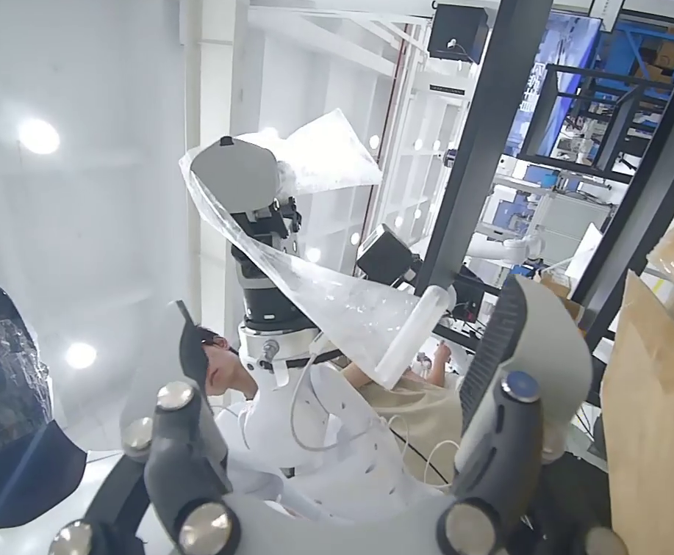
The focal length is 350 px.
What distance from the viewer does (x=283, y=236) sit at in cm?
27.9

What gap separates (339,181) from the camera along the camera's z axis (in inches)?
8.89

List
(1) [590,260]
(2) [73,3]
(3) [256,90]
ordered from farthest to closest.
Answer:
(3) [256,90]
(2) [73,3]
(1) [590,260]

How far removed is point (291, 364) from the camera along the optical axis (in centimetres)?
31.0

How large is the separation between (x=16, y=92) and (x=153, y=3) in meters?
1.360

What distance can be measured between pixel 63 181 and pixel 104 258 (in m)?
0.798

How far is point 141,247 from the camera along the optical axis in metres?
3.731

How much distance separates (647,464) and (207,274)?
3.959 m

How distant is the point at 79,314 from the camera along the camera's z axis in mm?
3487

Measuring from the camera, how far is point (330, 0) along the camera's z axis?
322.9 centimetres

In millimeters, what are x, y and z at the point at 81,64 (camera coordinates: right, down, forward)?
(-2073, -1705, 2806)

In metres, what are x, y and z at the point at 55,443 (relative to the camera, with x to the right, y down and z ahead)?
(-0.328, 0.195, 0.414)

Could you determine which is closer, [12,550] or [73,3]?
[12,550]

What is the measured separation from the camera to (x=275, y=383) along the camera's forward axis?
316 millimetres

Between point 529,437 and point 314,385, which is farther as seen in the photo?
point 314,385

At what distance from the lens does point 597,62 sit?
244.0 cm

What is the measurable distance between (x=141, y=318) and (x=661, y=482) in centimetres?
449.7
